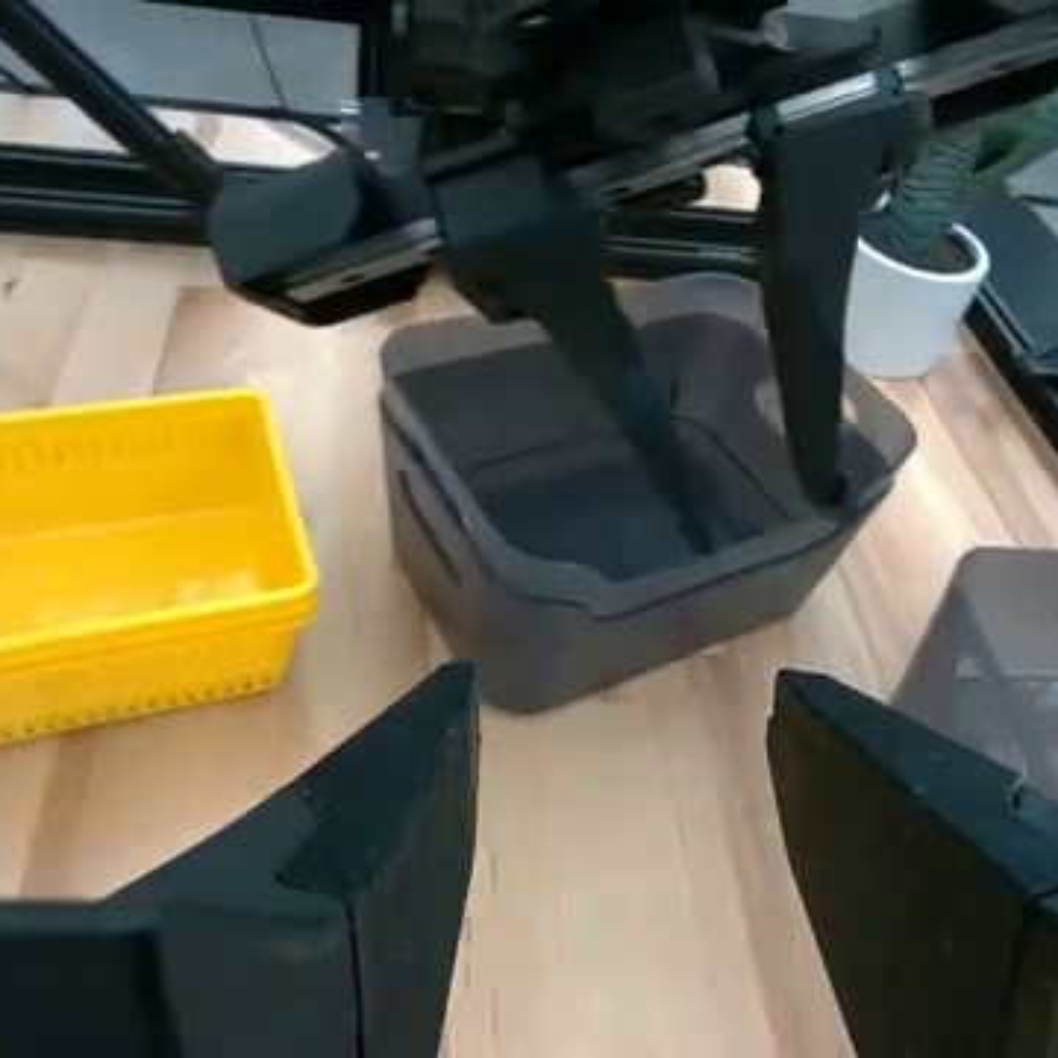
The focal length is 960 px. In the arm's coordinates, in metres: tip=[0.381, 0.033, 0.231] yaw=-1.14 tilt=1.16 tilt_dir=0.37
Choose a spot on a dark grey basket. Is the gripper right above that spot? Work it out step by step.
Dark grey basket: at (627, 545)
Going straight down, the gripper lands: below the image
Error right in the image ≈ 0.062 m
Error up in the image ≈ 0.266 m
Image right, in the arm's axes = (cos(yaw), sin(yaw)) = (cos(-1.14), sin(-1.14)) = (0.418, -0.909)
Image up, in the arm's axes = (-sin(yaw), cos(yaw)) = (0.909, 0.418)
Move = error right × image right + error up × image up = 0.062 × (0.418, -0.909) + 0.266 × (0.909, 0.418) = (0.268, 0.055) m
Target = tip + move = (0.381, 0.033) + (0.268, 0.055) = (0.649, 0.088) m
Length of the move = √(0.268² + 0.055²) = 0.274 m
Lined up (within 0.02 m)? 0.274 ≥ 0.02, so no
